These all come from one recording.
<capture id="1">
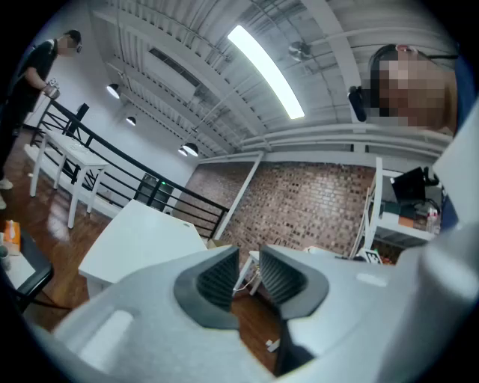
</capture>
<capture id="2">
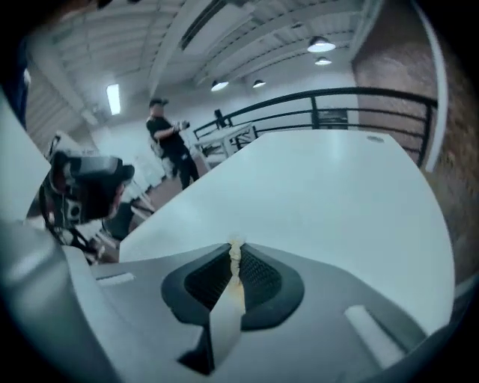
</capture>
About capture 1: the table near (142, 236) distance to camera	41 cm
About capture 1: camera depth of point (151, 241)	42 cm
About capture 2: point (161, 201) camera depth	218 cm
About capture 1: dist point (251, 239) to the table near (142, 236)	154 cm
